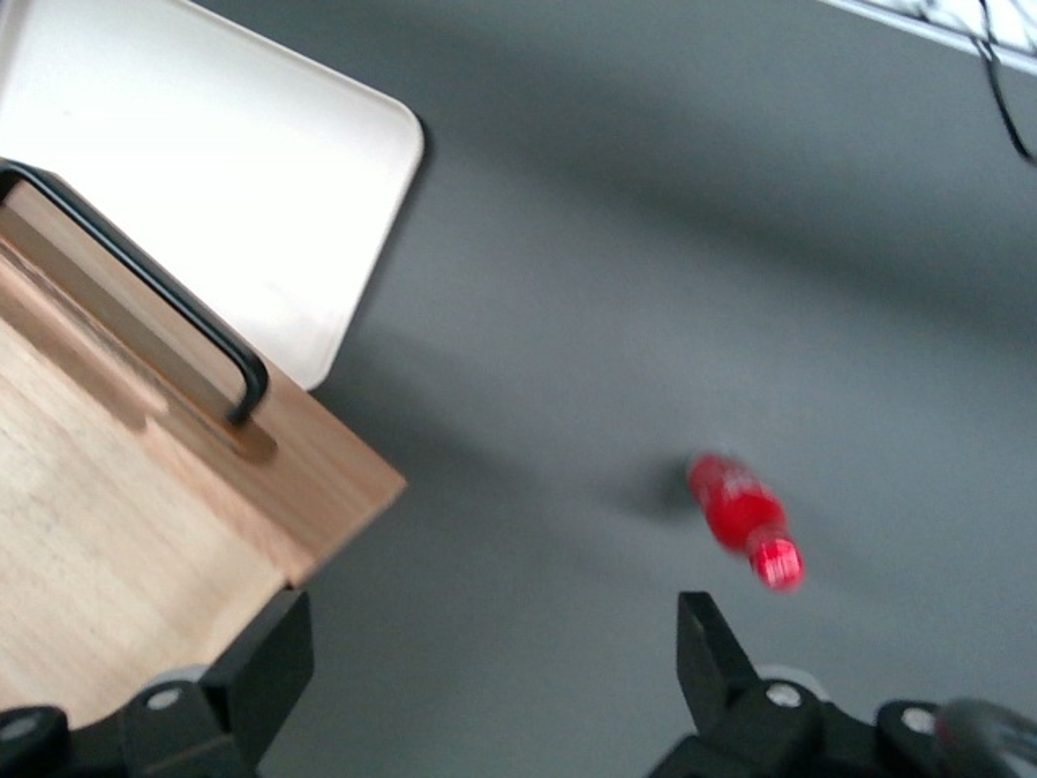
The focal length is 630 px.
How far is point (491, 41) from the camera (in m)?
0.52
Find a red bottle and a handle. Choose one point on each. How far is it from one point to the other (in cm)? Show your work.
Red bottle: at (742, 511), depth: about 42.0 cm
Handle: at (49, 185), depth: about 28.1 cm
Gap in the image plane: about 40.3 cm
Depth gap = 42.0 - 28.1 = 13.9 cm
Total distance = sqrt(gap in the image plane^2 + depth gap^2) = sqrt(40.3^2 + 13.9^2) = 42.6 cm
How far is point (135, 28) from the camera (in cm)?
53.6
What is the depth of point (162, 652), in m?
0.38
